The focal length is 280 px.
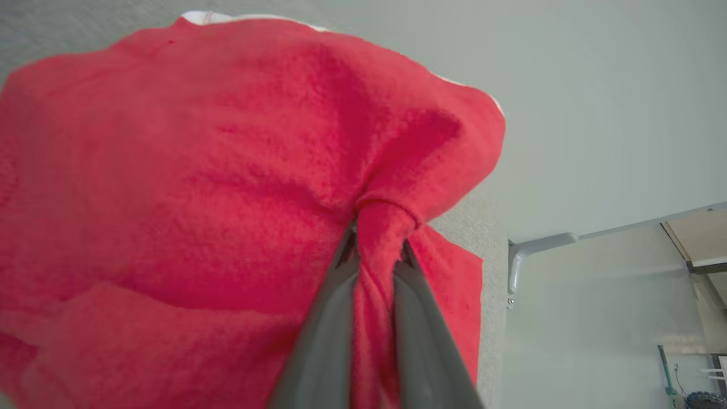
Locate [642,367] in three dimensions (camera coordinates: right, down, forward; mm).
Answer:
(1633, 960, 1540)

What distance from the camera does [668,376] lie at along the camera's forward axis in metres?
1.675

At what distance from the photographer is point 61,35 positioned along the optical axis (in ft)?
0.411

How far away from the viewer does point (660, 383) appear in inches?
62.72

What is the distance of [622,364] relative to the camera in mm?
1408

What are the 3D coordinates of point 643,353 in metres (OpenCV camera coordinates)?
(1.670, 0.893, 1.575)

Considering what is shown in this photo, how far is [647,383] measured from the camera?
149.4 centimetres

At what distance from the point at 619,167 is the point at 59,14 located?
2.538 ft

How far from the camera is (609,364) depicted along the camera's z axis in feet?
4.336

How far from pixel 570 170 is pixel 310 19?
587mm

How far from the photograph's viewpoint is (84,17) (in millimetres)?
134

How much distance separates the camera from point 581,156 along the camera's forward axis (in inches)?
21.22

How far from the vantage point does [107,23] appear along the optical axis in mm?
140

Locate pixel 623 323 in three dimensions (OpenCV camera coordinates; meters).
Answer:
(1.467, 0.678, 1.513)
